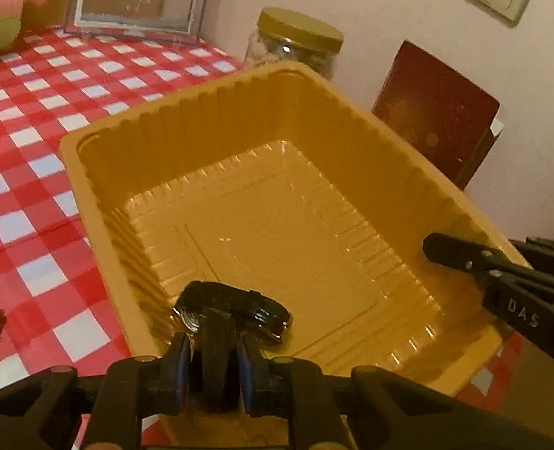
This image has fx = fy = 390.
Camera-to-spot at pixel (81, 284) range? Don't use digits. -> Twenty-two centimetres.
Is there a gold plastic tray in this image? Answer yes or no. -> Yes.
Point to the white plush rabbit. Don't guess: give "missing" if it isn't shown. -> missing
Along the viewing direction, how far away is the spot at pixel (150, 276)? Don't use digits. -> Twenty-three centimetres.
